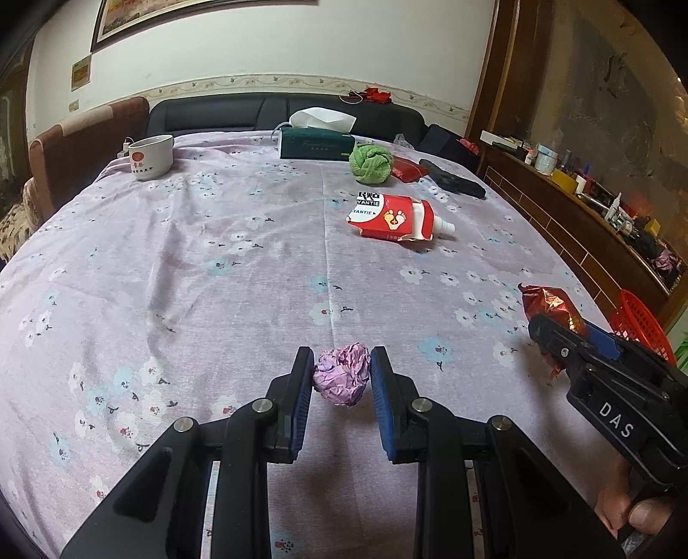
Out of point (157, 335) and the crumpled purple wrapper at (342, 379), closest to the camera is the crumpled purple wrapper at (342, 379).
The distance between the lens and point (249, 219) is 26.7 centimeters.
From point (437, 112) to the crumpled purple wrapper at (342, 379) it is 191.3 centimeters.
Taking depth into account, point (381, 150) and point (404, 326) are 32.3 centimeters apart.
